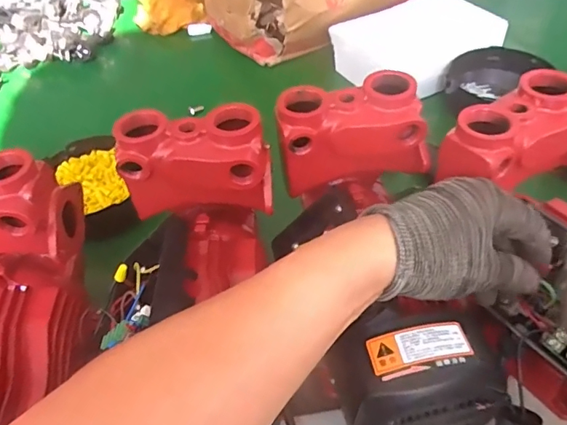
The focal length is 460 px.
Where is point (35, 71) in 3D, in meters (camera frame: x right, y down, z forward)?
(-0.430, -0.245, 0.805)

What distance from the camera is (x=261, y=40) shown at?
0.754 meters

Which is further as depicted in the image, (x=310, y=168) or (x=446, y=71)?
(x=446, y=71)

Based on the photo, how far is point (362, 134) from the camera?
36.7 centimetres

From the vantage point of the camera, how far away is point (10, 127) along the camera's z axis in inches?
30.14

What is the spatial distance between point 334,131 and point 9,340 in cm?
29.3

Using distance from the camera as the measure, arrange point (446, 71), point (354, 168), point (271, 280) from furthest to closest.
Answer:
point (446, 71), point (354, 168), point (271, 280)

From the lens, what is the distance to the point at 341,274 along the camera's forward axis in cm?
26.6

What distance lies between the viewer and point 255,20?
2.355 ft

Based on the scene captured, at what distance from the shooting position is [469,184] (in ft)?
1.011

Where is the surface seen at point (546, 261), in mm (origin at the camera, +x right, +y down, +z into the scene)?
(187, 35, 331)

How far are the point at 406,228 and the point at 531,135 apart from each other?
0.454 ft

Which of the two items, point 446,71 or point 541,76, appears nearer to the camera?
point 541,76

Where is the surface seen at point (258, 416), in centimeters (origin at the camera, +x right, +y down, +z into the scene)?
(-1.4, 11.2, 25.5)

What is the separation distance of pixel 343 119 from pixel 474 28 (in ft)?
1.463

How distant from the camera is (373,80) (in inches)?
14.71

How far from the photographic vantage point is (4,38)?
812 millimetres

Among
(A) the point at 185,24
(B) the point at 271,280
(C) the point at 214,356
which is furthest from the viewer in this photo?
(A) the point at 185,24

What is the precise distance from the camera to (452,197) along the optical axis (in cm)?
30.0

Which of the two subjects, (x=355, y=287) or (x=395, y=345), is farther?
(x=395, y=345)

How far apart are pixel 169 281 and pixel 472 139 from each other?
24.4 cm

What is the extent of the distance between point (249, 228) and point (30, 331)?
197 millimetres

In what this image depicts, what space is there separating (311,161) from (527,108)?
0.548 feet
